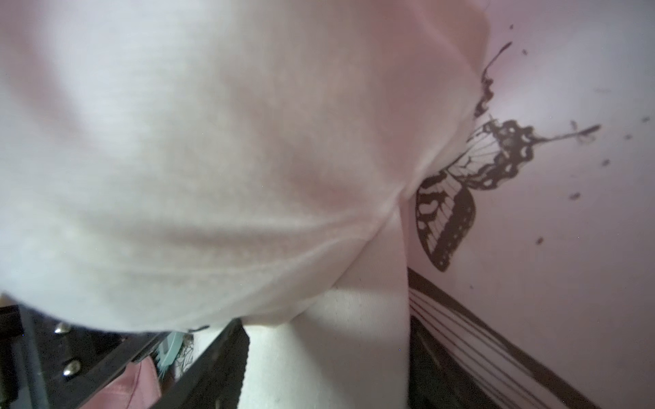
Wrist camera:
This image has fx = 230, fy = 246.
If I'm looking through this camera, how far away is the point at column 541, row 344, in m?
Close to 0.073 meters.
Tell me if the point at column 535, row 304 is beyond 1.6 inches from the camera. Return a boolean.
true
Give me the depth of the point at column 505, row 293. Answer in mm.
It's about 82 millimeters away.
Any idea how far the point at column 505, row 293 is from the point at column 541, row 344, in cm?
Best guess: 1.5 centimeters.
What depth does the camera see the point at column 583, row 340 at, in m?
It's 0.067 meters away.
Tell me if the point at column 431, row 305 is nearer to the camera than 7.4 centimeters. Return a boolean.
false
